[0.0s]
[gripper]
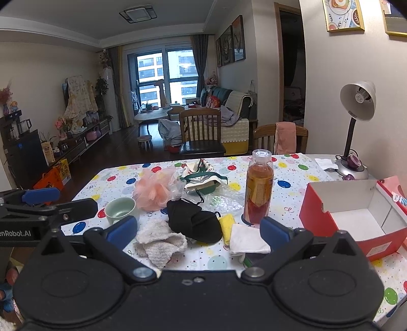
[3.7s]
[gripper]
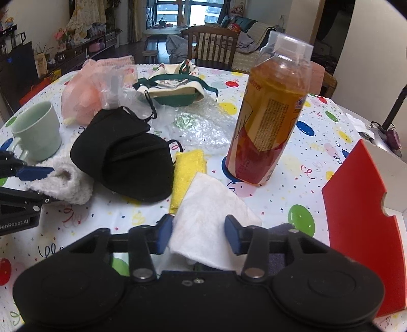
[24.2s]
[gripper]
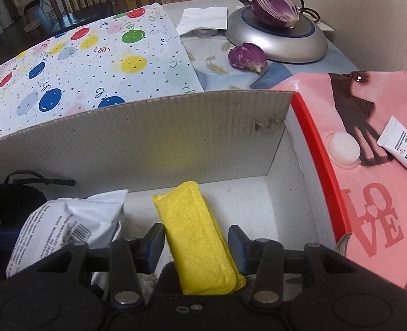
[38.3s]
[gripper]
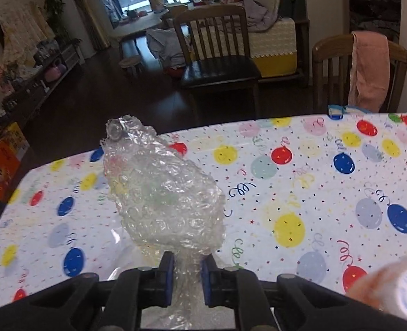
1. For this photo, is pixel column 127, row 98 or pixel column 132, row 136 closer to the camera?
pixel column 132, row 136
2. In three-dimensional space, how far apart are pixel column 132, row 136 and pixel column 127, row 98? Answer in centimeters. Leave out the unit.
235.2
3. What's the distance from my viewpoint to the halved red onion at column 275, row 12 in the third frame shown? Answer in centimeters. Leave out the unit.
25.8
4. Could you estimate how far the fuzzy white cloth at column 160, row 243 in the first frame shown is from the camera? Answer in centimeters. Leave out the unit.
36.0
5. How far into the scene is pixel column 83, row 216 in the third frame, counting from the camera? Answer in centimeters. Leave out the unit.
13.3
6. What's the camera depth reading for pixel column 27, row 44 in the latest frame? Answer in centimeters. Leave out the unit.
251.5
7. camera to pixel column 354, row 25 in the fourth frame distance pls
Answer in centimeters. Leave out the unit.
226.1
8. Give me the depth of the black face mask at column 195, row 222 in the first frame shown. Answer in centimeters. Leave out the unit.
40.5
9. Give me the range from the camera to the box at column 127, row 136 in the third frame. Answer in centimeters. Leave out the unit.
14.4
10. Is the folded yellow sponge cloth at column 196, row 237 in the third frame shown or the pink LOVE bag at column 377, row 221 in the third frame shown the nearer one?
folded yellow sponge cloth
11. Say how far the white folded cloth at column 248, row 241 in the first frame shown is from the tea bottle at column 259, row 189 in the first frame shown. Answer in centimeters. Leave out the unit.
11.4
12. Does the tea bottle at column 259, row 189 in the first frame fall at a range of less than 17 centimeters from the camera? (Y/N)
N
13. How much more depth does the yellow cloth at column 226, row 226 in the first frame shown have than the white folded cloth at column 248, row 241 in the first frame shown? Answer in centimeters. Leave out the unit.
6.6
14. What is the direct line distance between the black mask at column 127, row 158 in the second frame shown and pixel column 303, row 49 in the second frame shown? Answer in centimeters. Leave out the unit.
20.5
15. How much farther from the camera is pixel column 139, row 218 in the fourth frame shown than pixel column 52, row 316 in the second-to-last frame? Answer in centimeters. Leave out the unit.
8.7
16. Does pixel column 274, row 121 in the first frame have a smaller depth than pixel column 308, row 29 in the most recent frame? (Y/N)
N
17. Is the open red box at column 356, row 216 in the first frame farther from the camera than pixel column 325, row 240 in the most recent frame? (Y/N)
Y
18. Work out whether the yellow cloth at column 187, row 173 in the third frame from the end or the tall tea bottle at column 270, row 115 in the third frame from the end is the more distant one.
yellow cloth
